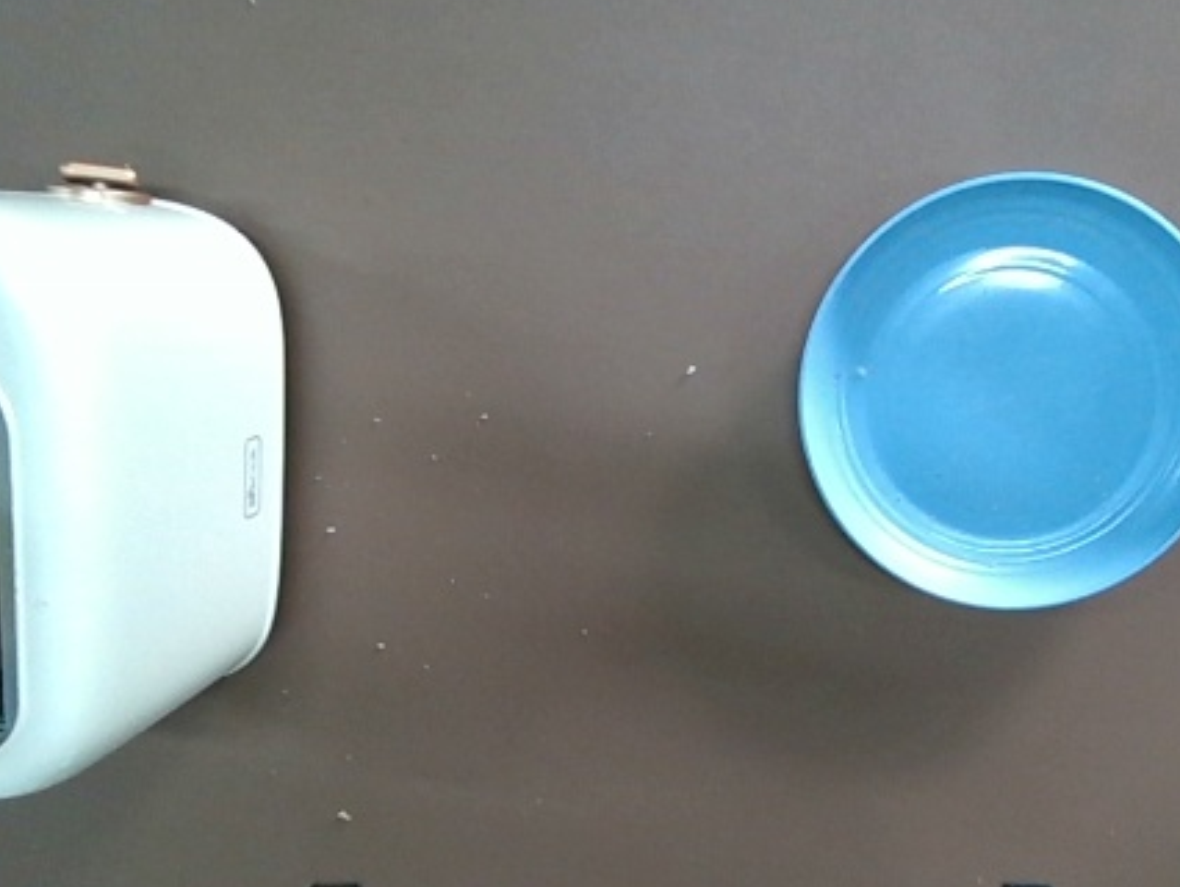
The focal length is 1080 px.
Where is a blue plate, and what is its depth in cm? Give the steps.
Pixel: (1023, 394)
Edges: (1020, 173), (1020, 608)
Span in pixels = 608 − 173 = 435 px
Actual span ≈ 19.8 cm
Distance = focal length × actual span ÷ span in pixels = 1080 × 19.8 ÷ 435 = 49.2 cm
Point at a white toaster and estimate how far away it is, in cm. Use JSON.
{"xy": [81, 533], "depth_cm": 37.9}
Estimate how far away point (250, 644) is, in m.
0.522
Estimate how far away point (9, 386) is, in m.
0.359
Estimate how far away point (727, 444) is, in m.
0.520
